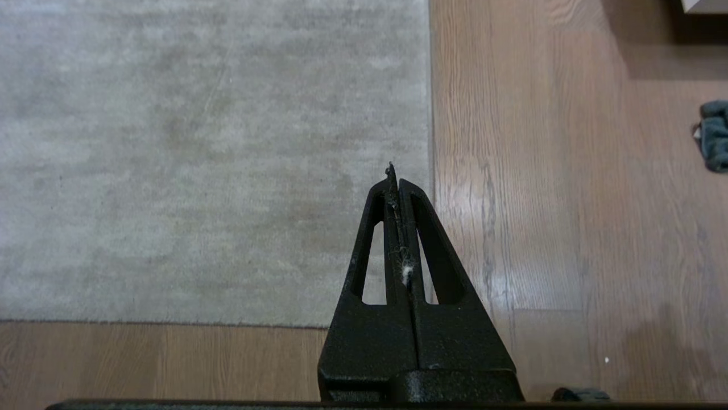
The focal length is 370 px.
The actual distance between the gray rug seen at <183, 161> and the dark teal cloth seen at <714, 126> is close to 106.0 cm.
